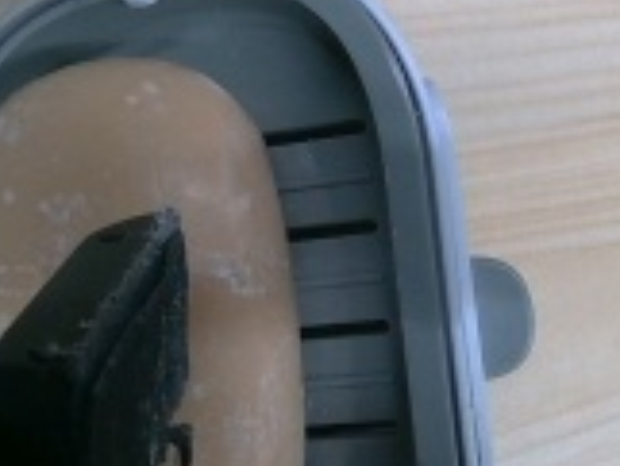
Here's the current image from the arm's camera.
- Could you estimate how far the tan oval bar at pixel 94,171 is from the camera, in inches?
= 4.9
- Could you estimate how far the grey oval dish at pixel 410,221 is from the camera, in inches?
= 5.0
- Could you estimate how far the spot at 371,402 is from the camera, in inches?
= 5.4
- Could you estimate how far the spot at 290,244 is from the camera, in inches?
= 5.6
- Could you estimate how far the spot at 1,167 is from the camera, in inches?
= 5.1
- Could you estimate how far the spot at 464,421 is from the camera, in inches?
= 4.9
